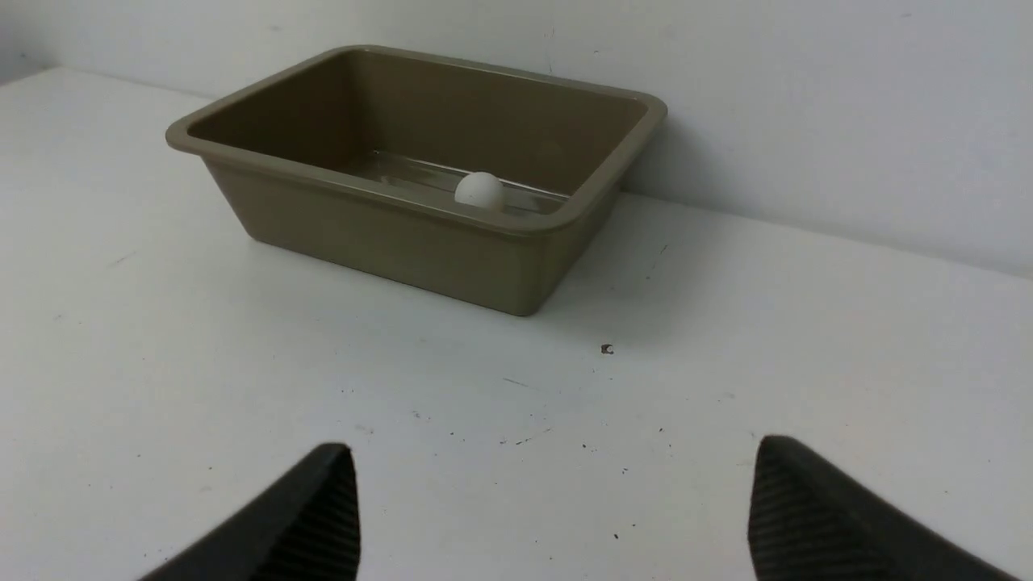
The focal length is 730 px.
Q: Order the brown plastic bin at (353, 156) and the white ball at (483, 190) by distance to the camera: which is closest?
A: white ball
